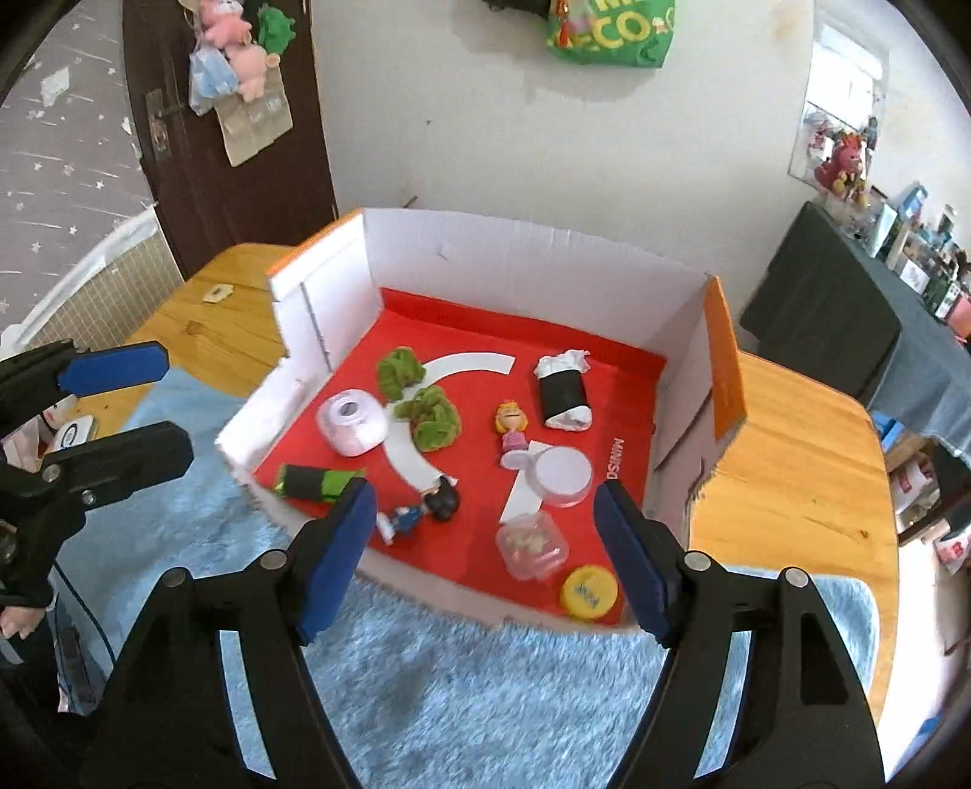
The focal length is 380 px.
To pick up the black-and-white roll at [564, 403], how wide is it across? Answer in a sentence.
I'd put it at 0.033 m.
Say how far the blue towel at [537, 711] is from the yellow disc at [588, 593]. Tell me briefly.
roughly 0.079 m
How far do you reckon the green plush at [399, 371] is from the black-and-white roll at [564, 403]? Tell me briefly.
0.127 m
